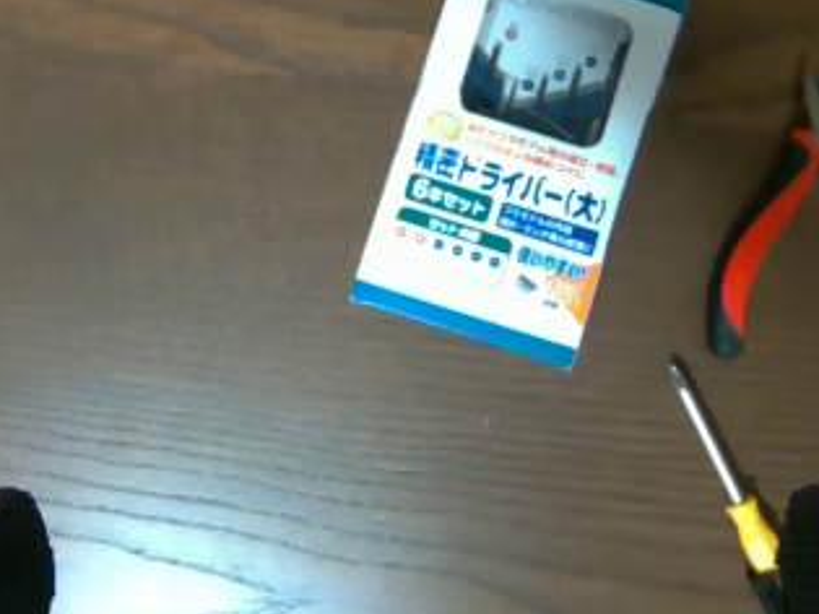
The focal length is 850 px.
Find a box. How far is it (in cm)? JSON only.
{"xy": [565, 9], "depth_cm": 27.6}
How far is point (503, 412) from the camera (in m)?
0.292
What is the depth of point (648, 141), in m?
0.296
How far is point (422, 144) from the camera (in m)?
0.274
